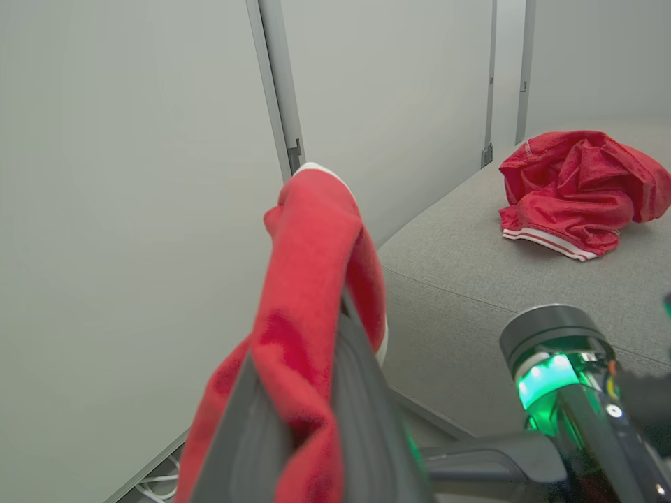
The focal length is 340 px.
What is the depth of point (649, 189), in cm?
38.3
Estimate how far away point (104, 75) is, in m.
0.432
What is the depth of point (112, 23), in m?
0.425
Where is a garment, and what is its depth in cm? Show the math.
Location: (587, 186)
Edge pixels: (567, 255), (604, 133)
Size in the image = sqrt((604 - 567)^2 + (255 - 133)^2) = 127 px
Physical size: about 15.7 cm
Distance from the camera = focal length * physical size / size in the image = 340 * 15.7 / 127 = 42.0 cm
